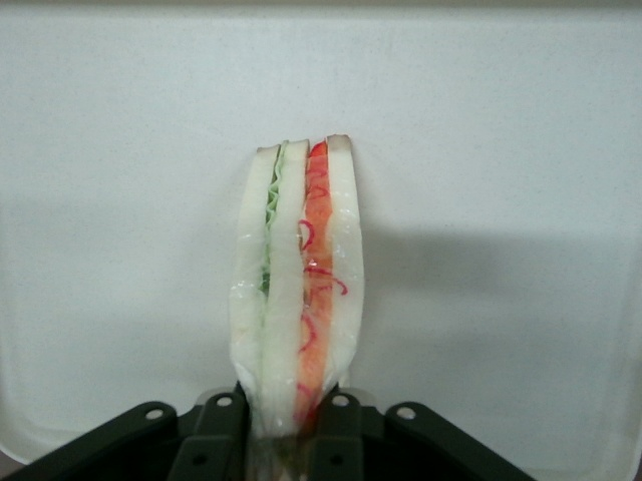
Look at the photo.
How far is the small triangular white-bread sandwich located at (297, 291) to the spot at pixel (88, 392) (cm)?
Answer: 18.2
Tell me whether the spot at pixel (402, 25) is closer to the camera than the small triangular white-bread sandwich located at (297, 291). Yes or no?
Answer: no
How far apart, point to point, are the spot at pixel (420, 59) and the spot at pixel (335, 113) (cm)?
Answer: 4.8
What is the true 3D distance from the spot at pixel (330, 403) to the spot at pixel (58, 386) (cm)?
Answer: 21.2
